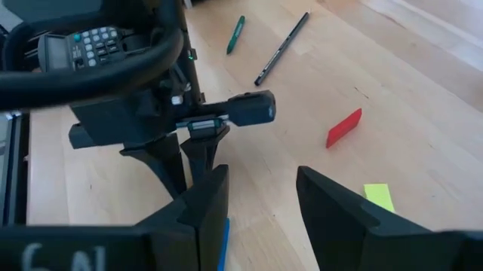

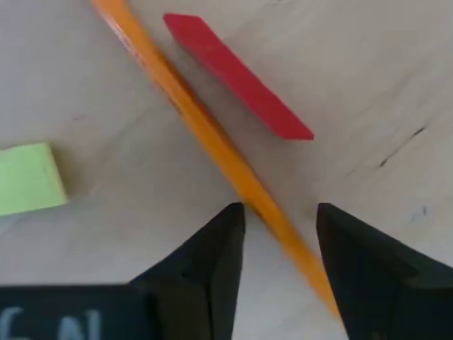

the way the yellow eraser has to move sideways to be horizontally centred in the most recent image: right.
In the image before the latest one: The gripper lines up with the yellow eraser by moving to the right.
